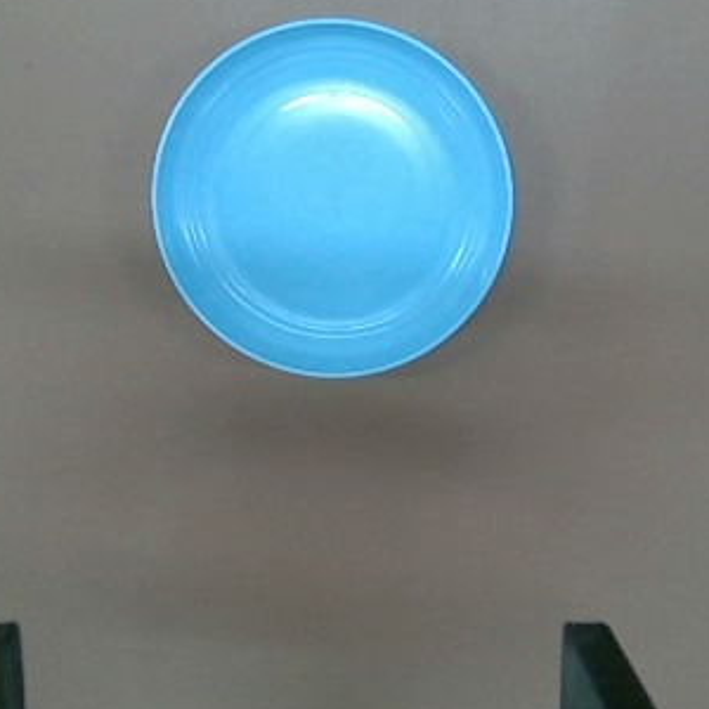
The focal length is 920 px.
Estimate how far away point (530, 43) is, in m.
0.503
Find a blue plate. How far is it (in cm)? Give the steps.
Pixel: (332, 190)
Endpoints: (206, 70), (460, 324)
Span in the image = √((460 - 206)² + (324 - 70)²) = 359 px
Actual span ≈ 19.7 cm
Distance = focal length · actual span / span in the image = 920 · 19.7 / 359 = 50.5 cm
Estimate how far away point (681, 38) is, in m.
0.500
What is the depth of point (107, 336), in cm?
54.8
